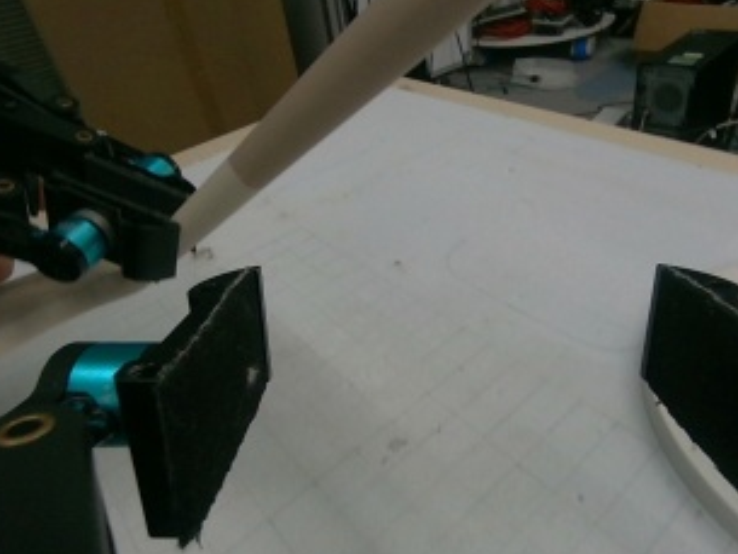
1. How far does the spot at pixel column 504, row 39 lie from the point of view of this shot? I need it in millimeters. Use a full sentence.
The spot at pixel column 504, row 39 sits 2693 millimeters from the camera.
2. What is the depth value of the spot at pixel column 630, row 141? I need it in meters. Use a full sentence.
In this image, the depth of the spot at pixel column 630, row 141 is roughly 0.466 meters.
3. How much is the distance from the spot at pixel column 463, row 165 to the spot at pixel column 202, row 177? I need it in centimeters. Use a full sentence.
A straight line from the spot at pixel column 463, row 165 to the spot at pixel column 202, row 177 would be 26.0 centimeters long.
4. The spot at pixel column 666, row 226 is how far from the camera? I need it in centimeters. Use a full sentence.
The range from the camera to the spot at pixel column 666, row 226 is 34.8 centimeters.
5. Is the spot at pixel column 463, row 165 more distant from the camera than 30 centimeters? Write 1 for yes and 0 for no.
1
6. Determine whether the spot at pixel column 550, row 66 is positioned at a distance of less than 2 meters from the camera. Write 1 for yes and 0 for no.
0
